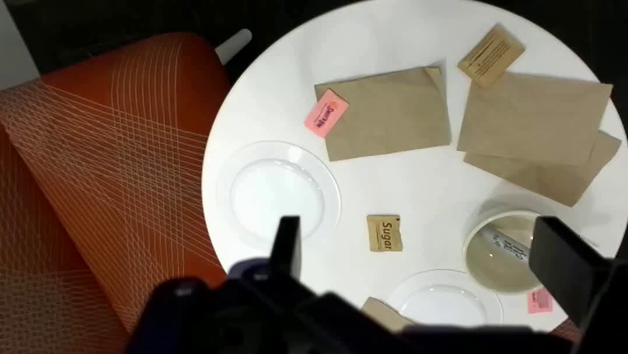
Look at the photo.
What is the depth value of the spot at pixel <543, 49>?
roughly 49.7 centimeters
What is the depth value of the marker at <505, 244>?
roughly 56.8 centimeters
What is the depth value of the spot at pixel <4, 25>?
roughly 141.1 centimeters
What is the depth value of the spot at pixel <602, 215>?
roughly 57.2 centimeters
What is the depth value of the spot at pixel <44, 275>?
roughly 96.1 centimeters
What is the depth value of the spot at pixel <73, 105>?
roughly 88.9 centimeters
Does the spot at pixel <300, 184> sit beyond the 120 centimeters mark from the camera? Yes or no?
no
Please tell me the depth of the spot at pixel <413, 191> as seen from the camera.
roughly 59.6 centimeters
